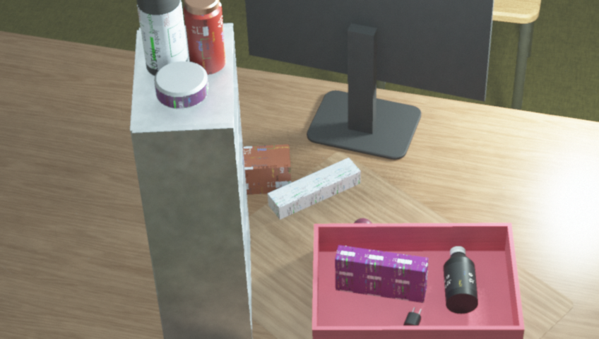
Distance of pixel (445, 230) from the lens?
8.6 feet

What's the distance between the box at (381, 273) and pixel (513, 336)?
0.9 feet

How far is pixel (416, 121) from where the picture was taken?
9.6 feet

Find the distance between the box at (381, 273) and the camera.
8.3 feet

